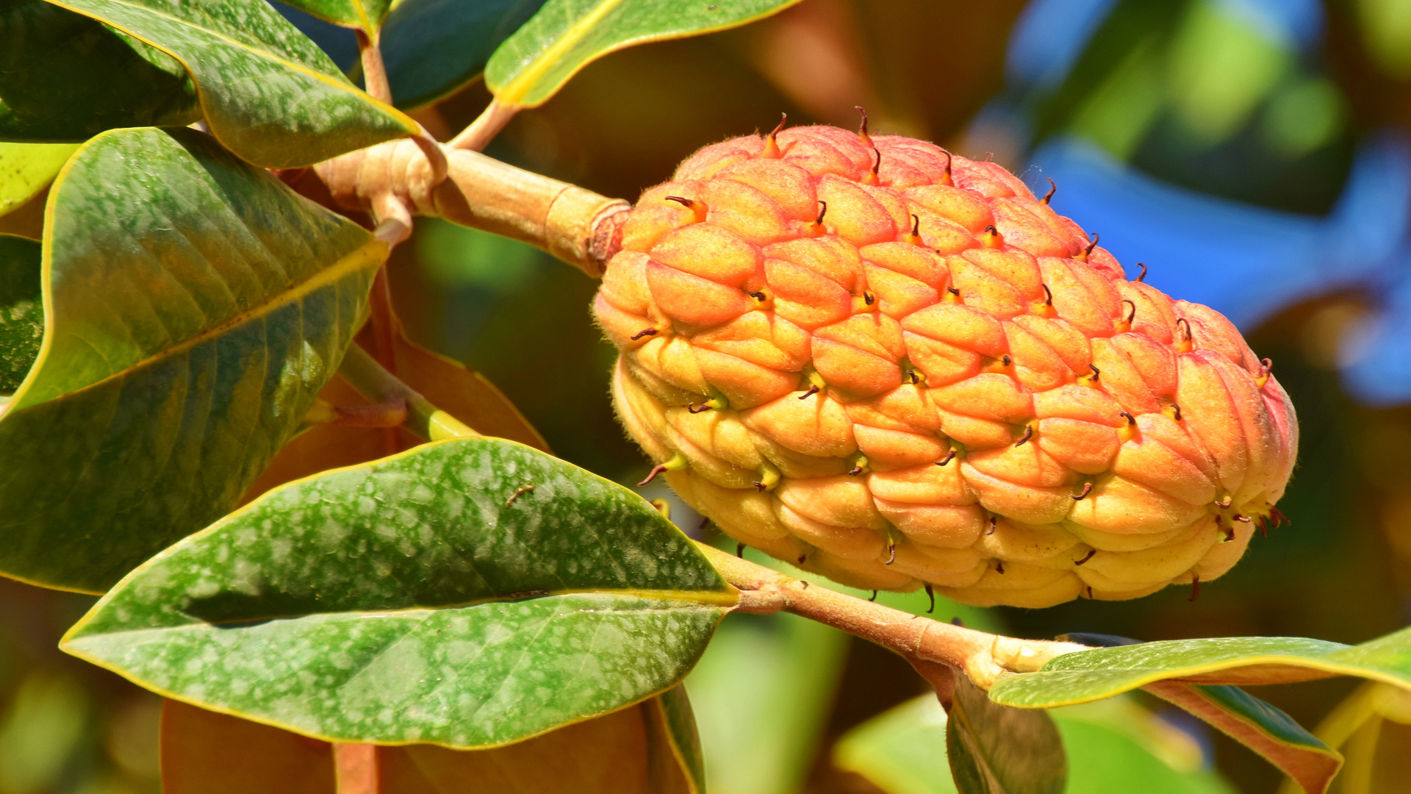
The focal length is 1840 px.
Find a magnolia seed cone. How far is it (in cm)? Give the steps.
Location: (933, 376)
Edge pixels: (611, 263), (1277, 512)
Apparent size = √((1277 - 611)² + (512 - 263)²) = 711 px
Physical size ≈ 9.5 cm
Distance from the camera = focal length · physical size / apparent size = 1840 · 9.5 / 711 = 24.6 cm
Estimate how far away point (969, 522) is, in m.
0.243
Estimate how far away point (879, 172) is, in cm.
26.1
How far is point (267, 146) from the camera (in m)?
0.227
